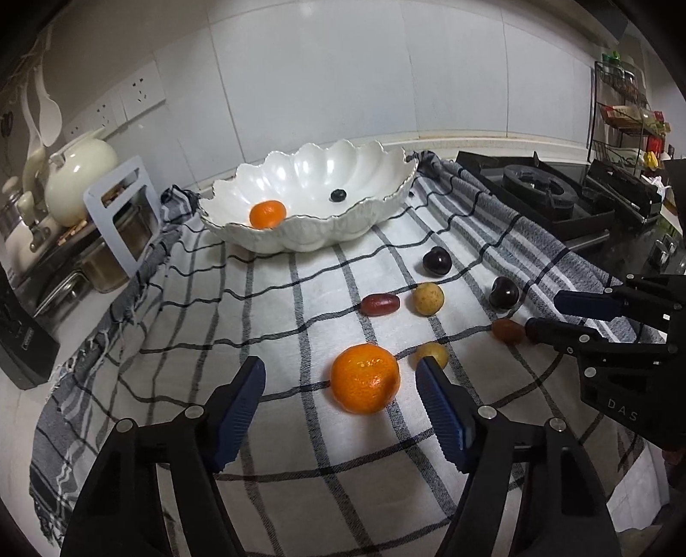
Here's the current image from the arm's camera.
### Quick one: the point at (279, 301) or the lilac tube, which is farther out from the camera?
not found

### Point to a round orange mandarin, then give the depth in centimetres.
(365, 377), 14.3cm

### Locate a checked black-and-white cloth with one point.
(274, 433)

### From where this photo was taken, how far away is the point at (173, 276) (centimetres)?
29.3cm

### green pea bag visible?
no

